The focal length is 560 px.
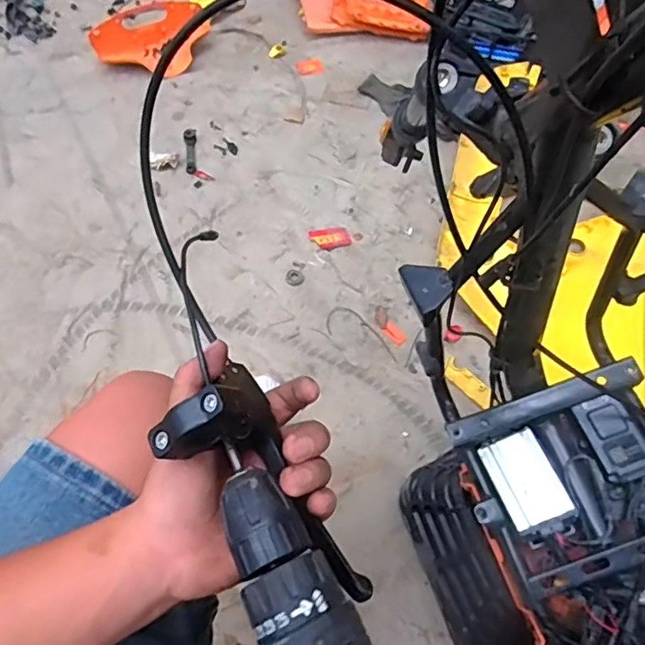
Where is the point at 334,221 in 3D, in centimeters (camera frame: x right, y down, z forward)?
(2.7, -21.6, 120.5)

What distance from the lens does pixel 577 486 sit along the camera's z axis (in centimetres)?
63.2

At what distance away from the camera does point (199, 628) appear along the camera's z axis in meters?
0.443

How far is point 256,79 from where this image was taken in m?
1.469

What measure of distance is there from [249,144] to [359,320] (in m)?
0.548

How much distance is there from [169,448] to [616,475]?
0.533 meters

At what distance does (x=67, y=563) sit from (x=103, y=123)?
1257mm

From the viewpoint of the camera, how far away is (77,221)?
46.79 inches

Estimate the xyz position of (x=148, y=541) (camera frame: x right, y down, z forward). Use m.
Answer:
(-0.094, 0.118, 0.302)

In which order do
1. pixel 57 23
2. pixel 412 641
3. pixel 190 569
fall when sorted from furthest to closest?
pixel 57 23 > pixel 412 641 > pixel 190 569

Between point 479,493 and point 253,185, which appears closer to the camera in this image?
point 479,493

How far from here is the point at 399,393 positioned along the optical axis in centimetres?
101.1

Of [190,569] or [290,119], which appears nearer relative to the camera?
[190,569]

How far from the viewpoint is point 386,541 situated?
85.1 cm

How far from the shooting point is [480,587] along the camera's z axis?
0.686 metres

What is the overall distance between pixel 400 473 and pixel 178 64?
1138 millimetres

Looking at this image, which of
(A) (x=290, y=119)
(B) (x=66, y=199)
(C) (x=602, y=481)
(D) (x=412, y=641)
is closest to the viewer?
(C) (x=602, y=481)

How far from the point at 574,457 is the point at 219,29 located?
1447 millimetres

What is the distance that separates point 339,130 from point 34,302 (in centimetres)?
78.5

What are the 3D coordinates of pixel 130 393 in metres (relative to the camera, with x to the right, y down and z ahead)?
(-0.147, 0.054, 0.429)

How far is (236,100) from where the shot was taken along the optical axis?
1.406 metres

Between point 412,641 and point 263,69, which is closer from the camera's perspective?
point 412,641

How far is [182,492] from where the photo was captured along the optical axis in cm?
30.5
